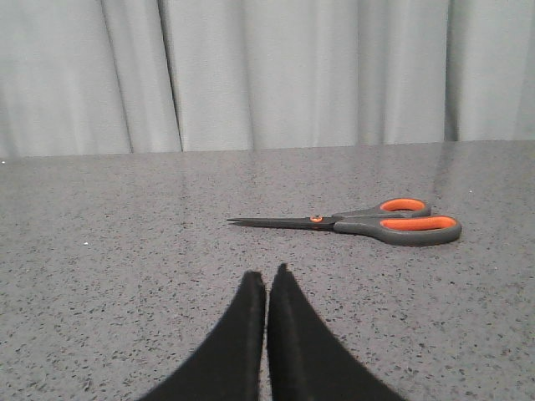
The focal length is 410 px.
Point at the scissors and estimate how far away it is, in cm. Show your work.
Location: (399, 220)
Edge pixels: (232, 221), (457, 221)
Span in pixels = 457 - 232 = 225 px
Actual span ~ 19.9 cm
Distance = focal length * actual span / span in pixels = 410 * 19.9 / 225 = 36.3 cm
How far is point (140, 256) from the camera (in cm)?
33.3
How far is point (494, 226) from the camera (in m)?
0.371
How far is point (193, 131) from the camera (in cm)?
59.9
